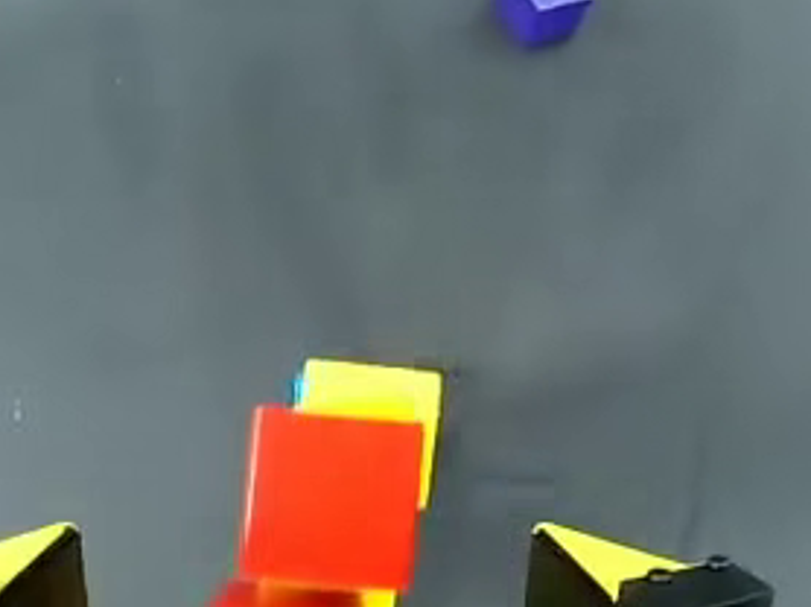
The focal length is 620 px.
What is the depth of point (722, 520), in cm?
20.5
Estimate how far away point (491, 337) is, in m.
0.224
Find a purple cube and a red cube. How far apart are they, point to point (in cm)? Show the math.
Purple cube: pixel (546, 1), depth ~ 22.1 cm
Red cube: pixel (331, 512), depth ~ 10.2 cm
Difference in the image plane ~ 18.8 cm
Depth difference = 22.1 - 10.2 = 11.9 cm
Straight-line distance = sqrt(difference in the image plane**2 + depth difference**2) = sqrt(18.8**2 + 11.9**2) = 22.2 cm
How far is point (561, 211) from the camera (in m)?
0.233
